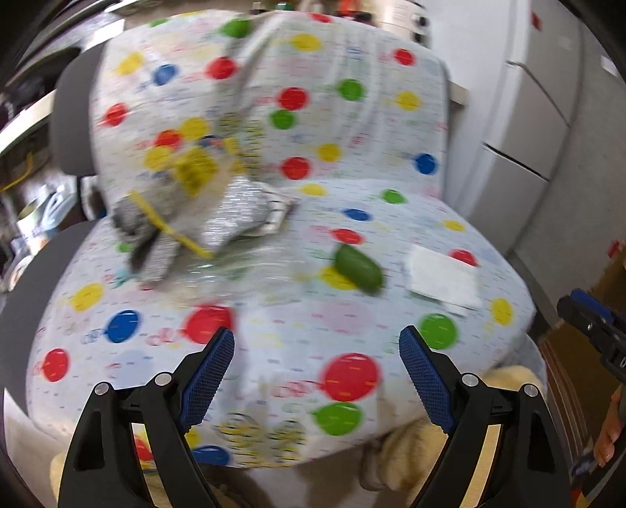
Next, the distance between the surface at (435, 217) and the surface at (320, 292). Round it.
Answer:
12 inches
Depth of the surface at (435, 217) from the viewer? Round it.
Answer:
16 inches
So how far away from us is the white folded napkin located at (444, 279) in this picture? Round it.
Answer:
11 inches
